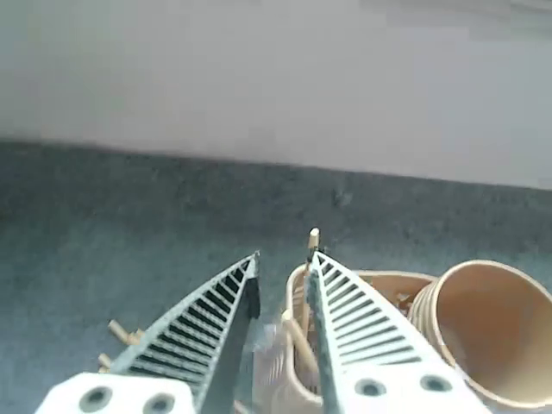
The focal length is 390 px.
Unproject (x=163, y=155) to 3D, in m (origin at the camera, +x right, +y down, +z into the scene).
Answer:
(-0.130, -0.062, 0.449)

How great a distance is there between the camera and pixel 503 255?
46.3cm

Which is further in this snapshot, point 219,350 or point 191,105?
point 191,105

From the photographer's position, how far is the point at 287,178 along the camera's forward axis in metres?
0.47

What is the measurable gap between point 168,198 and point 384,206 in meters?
0.25

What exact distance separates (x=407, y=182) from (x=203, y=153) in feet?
0.85

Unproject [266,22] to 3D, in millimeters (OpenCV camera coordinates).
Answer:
(-8, -153, 322)

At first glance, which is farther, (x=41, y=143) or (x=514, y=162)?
(x=514, y=162)

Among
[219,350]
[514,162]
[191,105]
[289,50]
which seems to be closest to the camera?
[219,350]

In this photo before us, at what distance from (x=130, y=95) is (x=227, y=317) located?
336mm

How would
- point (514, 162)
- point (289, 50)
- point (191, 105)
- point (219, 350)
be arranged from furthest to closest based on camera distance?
point (514, 162), point (191, 105), point (289, 50), point (219, 350)

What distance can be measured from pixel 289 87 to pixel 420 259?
0.779ft

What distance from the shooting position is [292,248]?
415 millimetres

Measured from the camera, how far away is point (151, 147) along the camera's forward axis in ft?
1.45

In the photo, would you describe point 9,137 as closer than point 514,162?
Yes

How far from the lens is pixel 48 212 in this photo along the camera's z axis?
38.5 cm

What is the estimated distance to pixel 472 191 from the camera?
1.676 ft

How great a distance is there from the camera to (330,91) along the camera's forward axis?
38.2 cm

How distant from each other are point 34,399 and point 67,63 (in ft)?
0.93

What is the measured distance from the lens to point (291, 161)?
467mm

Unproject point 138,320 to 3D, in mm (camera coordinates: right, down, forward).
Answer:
(-122, 99, 347)

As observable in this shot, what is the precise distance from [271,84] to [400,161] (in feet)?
0.63

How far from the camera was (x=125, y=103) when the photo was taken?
391 mm
